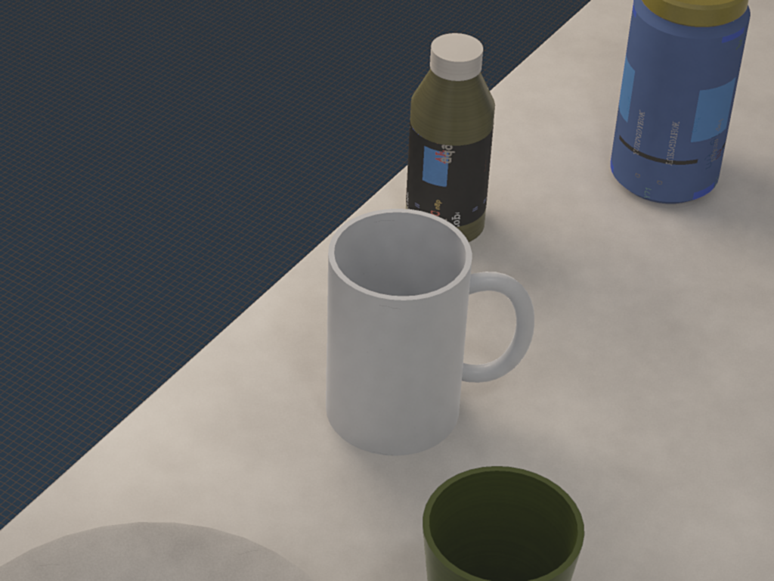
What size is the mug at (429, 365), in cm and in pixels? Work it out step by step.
True size ≈ 12.7 cm
Opposite edges: (428, 448), (432, 214)
Size in pixels = √((432 - 428)² + (448 - 214)²) = 234 px
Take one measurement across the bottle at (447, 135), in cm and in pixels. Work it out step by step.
True size ≈ 4.9 cm
Opposite edges: (409, 133), (491, 139)
Size in pixels = √((491 - 409)² + (139 - 133)²) = 82 px
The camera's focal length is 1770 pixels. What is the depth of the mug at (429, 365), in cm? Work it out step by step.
Depth = focal length × true size / size in pixels = 1770 × 12.7 / 234 = 96.1 cm
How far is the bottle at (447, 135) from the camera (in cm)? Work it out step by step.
Depth = focal length × true size / size in pixels = 1770 × 4.9 / 82 = 105.8 cm
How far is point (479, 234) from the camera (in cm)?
109.6
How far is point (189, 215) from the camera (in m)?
2.542
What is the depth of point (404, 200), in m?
1.121
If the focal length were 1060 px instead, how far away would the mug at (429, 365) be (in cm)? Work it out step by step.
Depth = focal length × true size / size in pixels = 1060 × 12.7 / 234 = 57.5 cm
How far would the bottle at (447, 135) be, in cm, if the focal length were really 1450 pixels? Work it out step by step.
Depth = focal length × true size / size in pixels = 1450 × 4.9 / 82 = 86.6 cm
